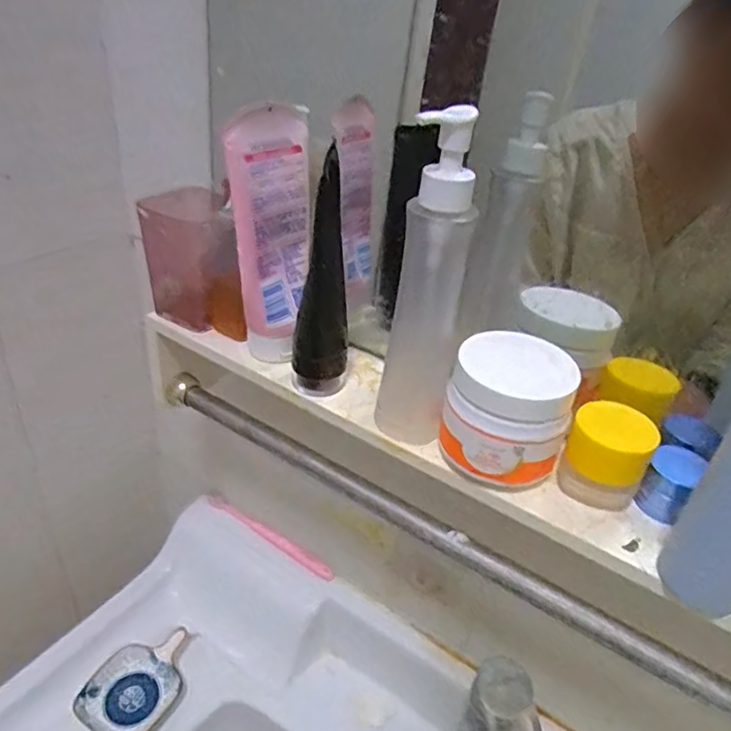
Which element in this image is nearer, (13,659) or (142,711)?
(142,711)

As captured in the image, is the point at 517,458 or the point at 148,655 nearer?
the point at 517,458

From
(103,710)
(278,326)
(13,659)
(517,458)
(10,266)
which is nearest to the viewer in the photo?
(517,458)

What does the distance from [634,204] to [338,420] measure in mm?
600

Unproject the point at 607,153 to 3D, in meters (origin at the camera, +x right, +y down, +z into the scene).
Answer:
(0.323, -0.283, 0.796)

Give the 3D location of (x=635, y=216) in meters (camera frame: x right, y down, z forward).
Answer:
(0.360, -0.199, 0.796)

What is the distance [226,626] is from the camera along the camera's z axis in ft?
2.11

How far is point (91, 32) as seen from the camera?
507 mm

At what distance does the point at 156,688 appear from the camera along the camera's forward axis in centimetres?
60.6

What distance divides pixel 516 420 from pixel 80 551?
0.57 m

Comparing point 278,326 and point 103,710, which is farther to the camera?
point 103,710

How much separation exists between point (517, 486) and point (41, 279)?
1.509 feet

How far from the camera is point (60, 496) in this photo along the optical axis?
2.133ft

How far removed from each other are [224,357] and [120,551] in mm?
384

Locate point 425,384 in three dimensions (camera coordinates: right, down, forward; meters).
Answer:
(0.040, 0.012, 0.395)

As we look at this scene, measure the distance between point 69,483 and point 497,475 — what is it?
1.670ft

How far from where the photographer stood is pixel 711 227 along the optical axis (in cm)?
74.9

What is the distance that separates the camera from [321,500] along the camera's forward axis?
2.420 ft

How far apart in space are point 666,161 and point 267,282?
0.61m

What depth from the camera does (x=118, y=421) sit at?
67.5 cm

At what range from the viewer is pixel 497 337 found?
1.188 ft

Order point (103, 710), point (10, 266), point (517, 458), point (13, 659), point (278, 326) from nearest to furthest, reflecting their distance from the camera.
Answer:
point (517, 458) < point (278, 326) < point (10, 266) < point (103, 710) < point (13, 659)

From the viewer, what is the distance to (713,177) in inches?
29.11
